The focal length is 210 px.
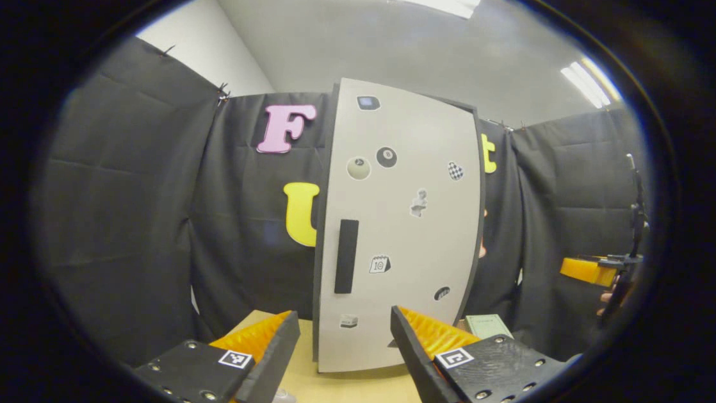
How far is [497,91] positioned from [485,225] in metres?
2.40

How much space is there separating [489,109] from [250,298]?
3.69 m

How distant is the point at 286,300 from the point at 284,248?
1.001 feet

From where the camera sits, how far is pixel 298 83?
256.7cm

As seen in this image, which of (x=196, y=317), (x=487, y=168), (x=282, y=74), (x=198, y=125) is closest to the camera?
(x=196, y=317)

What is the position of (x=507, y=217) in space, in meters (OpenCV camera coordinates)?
(0.860, 0.092, 0.944)

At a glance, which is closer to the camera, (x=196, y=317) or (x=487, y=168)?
(x=196, y=317)

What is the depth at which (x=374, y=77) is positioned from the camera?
234.1 cm

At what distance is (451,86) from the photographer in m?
2.18

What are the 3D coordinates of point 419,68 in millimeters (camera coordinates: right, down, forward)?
(807, -1932, 2007)

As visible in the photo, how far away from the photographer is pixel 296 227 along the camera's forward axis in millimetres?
890

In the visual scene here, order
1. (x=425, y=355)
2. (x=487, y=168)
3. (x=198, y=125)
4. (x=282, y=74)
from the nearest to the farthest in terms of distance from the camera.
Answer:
1. (x=425, y=355)
2. (x=198, y=125)
3. (x=487, y=168)
4. (x=282, y=74)

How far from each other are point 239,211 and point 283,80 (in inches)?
108.82

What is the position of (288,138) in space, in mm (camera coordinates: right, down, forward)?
(-366, -386, 1006)

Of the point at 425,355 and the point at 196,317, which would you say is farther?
the point at 196,317

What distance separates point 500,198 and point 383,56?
89.08 inches

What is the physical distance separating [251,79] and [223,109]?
161.0 cm

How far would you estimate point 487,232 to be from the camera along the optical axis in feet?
3.19

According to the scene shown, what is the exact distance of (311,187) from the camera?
939mm

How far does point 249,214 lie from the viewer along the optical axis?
2.894 feet

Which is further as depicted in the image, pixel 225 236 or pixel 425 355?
pixel 225 236

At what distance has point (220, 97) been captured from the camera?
3.262 feet

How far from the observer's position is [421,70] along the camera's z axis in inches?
79.80
